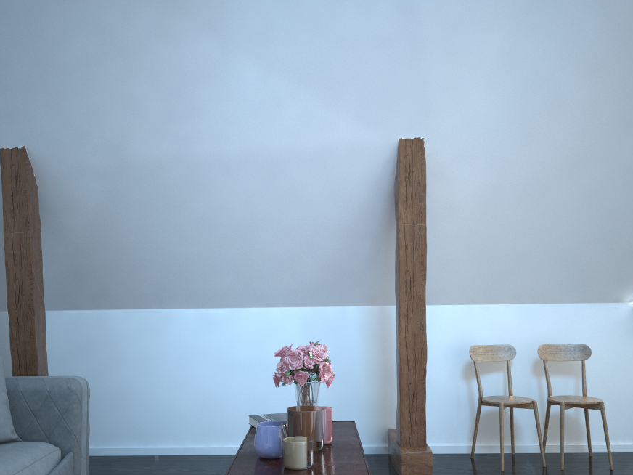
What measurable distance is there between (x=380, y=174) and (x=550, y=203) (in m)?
1.02

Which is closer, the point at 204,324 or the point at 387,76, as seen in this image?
the point at 387,76

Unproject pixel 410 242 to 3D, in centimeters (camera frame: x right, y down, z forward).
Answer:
(52, 3, 359)

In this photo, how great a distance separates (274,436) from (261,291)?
85.7 inches

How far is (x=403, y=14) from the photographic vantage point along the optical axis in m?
3.17

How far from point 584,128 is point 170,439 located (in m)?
3.13

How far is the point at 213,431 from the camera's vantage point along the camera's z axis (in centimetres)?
417

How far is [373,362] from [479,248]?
1003 mm

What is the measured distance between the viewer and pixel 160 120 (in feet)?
11.4

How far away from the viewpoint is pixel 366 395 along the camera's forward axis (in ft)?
13.7

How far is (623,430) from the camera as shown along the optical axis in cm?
417

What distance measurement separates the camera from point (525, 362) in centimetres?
421

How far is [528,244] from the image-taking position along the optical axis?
397 centimetres

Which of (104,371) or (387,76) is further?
(104,371)

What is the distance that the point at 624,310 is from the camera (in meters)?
4.24

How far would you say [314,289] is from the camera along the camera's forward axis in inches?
164

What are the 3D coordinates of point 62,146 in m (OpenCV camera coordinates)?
(-1.42, -0.51, 3.55)

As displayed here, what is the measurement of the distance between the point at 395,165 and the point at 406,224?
0.35m

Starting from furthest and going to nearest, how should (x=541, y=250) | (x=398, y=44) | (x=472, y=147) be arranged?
1. (x=541, y=250)
2. (x=472, y=147)
3. (x=398, y=44)

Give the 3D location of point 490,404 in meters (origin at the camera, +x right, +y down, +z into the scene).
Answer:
(1.07, 1.03, 3.98)

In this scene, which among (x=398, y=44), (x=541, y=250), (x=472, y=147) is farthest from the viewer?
(x=541, y=250)

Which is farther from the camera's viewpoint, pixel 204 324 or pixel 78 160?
pixel 204 324

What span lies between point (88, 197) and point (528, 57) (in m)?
2.54
